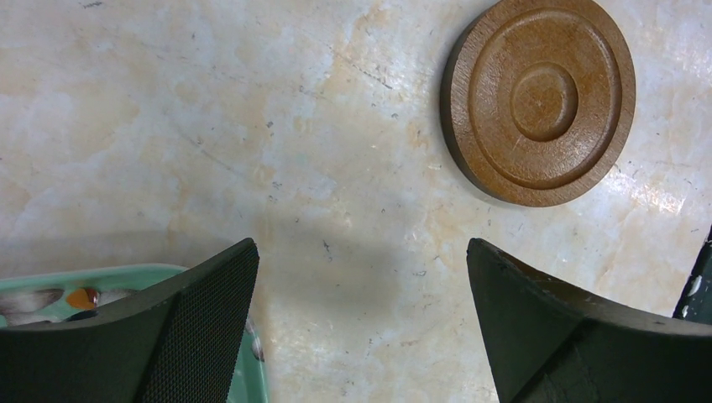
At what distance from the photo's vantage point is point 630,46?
0.204 m

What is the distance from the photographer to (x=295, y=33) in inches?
6.54

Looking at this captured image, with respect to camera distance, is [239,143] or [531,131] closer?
[239,143]

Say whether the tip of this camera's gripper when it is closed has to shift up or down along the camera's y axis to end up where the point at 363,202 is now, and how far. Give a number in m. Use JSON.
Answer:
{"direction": "up", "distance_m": 0.019}

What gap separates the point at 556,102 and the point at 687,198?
0.390 feet

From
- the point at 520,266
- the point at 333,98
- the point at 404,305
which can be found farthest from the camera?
the point at 404,305

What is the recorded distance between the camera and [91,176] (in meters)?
0.156

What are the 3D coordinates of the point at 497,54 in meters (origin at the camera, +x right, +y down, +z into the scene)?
(0.066, -0.072, 0.177)

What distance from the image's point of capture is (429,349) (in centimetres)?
20.0

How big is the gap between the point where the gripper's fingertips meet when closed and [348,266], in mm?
39

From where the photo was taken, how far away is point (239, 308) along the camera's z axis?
127 mm

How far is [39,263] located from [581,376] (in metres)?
0.202

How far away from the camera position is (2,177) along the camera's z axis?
14.9 cm

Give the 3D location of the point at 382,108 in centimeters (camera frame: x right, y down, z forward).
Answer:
(1.0, -4.6, 17.9)

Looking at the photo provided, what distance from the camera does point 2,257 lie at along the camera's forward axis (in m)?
0.152

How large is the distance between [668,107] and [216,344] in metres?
0.269

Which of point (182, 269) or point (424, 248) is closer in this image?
point (182, 269)

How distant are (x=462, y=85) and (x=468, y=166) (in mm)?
39

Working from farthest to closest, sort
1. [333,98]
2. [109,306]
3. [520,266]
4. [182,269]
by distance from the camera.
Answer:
[333,98], [182,269], [520,266], [109,306]

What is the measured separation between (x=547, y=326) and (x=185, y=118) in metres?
0.158

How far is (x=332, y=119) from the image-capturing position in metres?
0.174

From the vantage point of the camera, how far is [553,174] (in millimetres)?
193

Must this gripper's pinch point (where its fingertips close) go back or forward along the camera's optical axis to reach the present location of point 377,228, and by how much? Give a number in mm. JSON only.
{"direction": "forward", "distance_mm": 36}

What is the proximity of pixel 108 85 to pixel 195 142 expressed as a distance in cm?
4.1

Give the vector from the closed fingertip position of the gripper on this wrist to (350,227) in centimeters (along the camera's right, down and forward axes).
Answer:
(-0.6, -0.7, 3.3)

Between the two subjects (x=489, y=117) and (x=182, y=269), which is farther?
(x=489, y=117)

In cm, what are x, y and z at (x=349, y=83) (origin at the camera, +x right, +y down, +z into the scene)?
(-0.6, -5.7, 17.4)
